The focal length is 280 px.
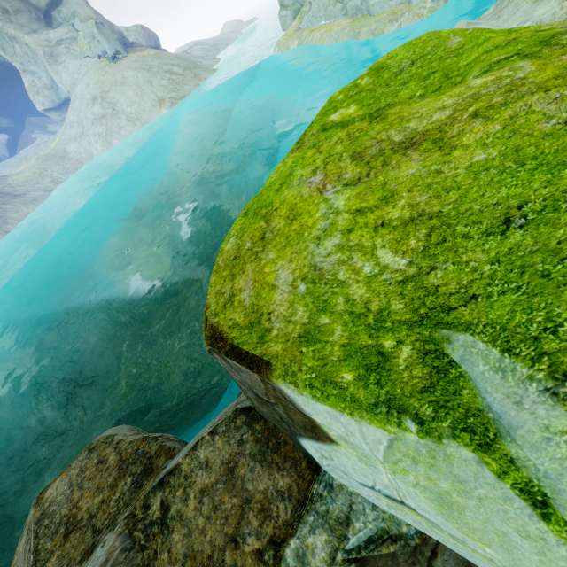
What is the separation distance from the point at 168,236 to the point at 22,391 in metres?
14.1

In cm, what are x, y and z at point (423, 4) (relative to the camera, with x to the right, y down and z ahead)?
(660, -1309, 1332)

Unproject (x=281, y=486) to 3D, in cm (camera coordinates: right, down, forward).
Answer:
(-2, 155, 216)

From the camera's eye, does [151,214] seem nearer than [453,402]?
No

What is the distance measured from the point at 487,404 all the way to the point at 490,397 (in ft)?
0.10

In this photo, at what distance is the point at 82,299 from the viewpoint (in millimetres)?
21516

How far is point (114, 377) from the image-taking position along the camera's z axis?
1886cm

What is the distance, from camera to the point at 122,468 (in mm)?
3588

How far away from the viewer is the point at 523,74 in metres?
1.45

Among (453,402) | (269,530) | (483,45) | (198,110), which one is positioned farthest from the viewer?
(198,110)

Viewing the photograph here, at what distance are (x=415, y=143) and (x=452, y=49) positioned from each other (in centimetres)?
160

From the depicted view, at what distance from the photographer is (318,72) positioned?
1844 cm

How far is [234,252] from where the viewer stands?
73.1 inches

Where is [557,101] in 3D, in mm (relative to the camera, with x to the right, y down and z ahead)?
(1136, -754, 1175)

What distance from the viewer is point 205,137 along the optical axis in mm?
31328

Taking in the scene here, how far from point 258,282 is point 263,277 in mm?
42

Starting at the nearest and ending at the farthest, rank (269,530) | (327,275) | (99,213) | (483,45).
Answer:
(327,275)
(269,530)
(483,45)
(99,213)

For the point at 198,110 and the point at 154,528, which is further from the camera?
the point at 198,110

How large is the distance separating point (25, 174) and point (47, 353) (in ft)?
83.3

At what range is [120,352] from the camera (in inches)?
773

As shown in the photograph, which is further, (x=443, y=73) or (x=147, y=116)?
(x=147, y=116)

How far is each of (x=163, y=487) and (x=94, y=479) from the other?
67.1 inches

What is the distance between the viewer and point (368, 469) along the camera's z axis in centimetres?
140
